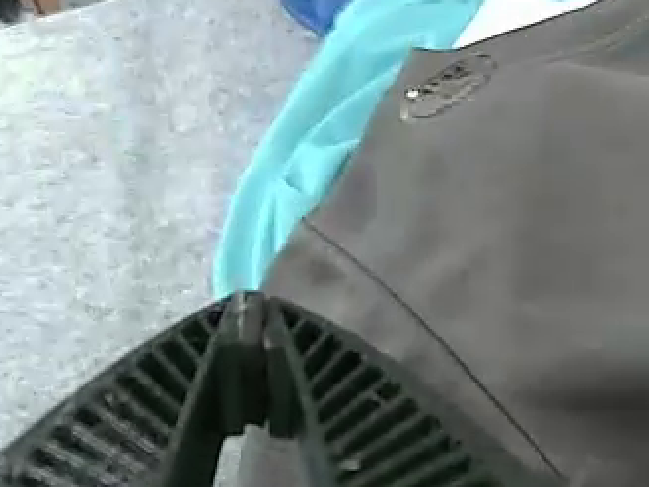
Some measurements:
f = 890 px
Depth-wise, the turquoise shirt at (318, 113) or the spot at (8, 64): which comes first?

turquoise shirt at (318, 113)

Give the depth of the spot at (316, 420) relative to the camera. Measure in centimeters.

10.2

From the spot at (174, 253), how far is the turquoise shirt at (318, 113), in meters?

0.081

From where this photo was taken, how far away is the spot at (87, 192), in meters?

0.395

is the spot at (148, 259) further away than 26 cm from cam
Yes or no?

yes

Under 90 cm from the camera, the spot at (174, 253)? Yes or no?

yes

